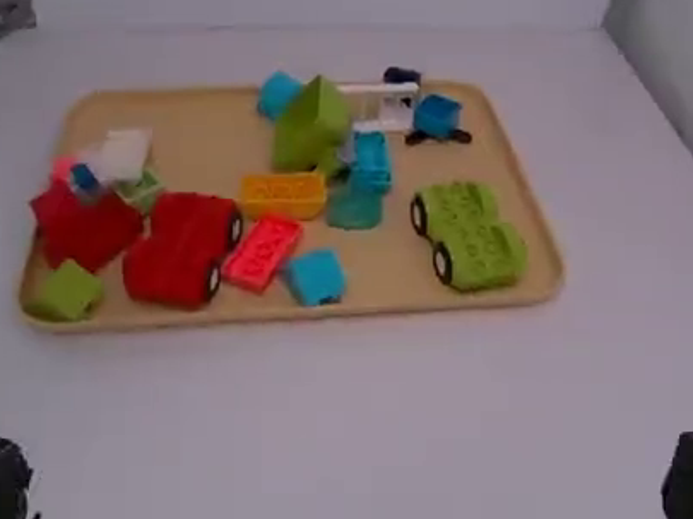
To avoid the bright-blue block at pixel (312,274), the gripper should sidestep right.
To place the bright-blue block at pixel (312,274) at the car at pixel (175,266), the robot would have to move it horizontally to the left in the image.
